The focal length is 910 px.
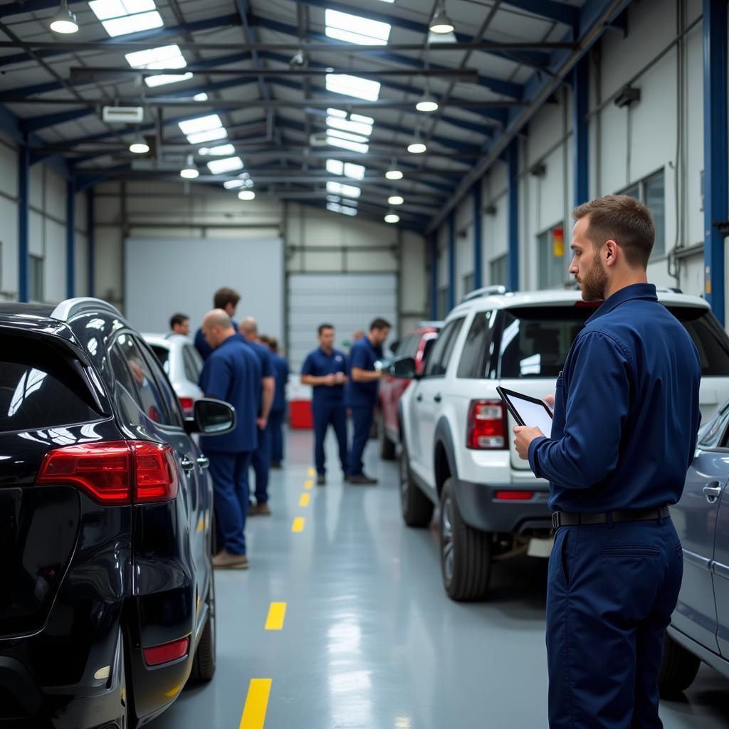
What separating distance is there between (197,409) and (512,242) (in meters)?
15.1

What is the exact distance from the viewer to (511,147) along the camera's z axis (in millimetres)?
18922

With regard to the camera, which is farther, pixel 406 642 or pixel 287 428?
pixel 287 428

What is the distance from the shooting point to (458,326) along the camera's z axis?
7.00 meters

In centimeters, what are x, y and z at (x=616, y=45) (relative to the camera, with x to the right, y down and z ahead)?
(358, -453, 1295)

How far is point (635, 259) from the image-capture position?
8.18 feet

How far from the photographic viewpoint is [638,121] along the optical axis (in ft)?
40.0

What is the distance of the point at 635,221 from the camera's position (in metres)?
2.46

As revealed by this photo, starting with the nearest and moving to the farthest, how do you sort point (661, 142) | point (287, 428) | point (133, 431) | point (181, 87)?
point (133, 431) < point (661, 142) < point (181, 87) < point (287, 428)

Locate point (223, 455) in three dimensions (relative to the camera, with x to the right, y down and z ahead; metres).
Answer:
(-1.05, 0.68, 6.83)

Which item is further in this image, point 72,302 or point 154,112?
point 154,112

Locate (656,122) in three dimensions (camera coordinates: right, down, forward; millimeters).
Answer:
(3715, -3081, 11594)

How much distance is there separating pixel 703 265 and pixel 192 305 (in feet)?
65.5

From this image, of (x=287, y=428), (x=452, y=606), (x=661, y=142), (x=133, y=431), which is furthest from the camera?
(x=287, y=428)

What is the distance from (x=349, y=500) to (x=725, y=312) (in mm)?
4578

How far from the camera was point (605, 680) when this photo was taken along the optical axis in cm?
237

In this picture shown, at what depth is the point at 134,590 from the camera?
2.52m

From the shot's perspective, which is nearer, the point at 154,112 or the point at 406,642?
the point at 406,642

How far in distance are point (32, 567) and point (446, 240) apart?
26.0 meters

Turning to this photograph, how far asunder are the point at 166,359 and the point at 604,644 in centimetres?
701

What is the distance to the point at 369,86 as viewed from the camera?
17.7 m

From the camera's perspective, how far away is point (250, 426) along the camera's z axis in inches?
270

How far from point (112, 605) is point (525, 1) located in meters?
11.8
